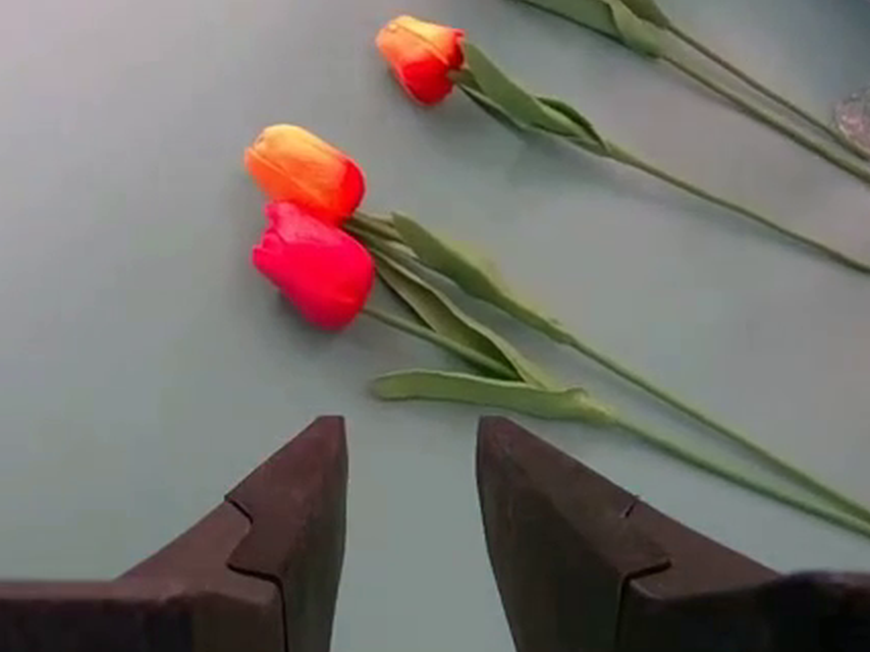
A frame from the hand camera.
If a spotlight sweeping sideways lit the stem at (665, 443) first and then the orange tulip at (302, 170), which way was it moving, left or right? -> left
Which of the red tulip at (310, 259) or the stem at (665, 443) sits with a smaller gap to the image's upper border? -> the red tulip
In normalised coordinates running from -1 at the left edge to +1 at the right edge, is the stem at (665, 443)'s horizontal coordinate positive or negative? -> positive
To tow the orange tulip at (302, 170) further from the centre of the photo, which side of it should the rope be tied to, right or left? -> left
